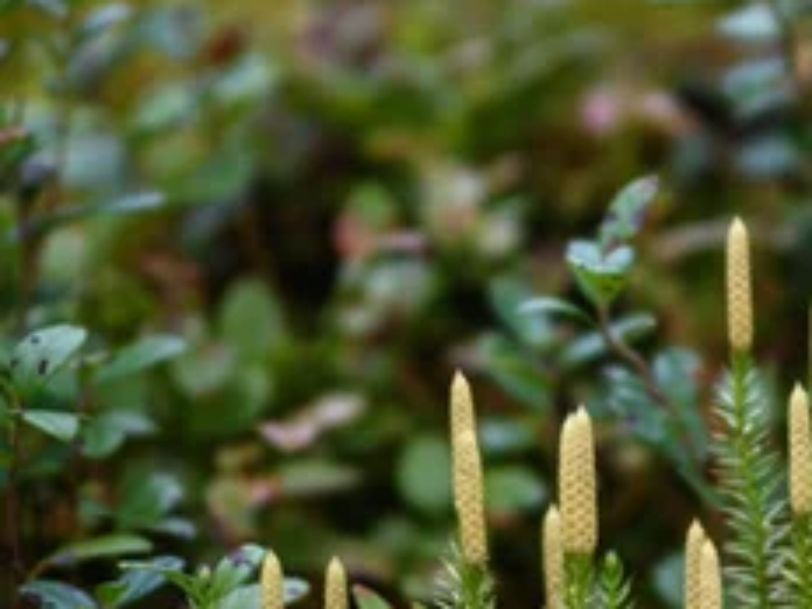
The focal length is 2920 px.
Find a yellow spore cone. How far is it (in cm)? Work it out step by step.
Position in the image: (467, 474)
Edge pixels: (460, 372), (474, 565)
Apparent size = √((474 - 460)² + (565 - 372)²) = 194 px
Physical size ≈ 2.9 cm
Distance = focal length × physical size / apparent size = 2920 × 2.9 / 194 = 43.6 cm
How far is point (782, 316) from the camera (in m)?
0.635
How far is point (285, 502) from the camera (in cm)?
59.2
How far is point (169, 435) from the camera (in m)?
0.589
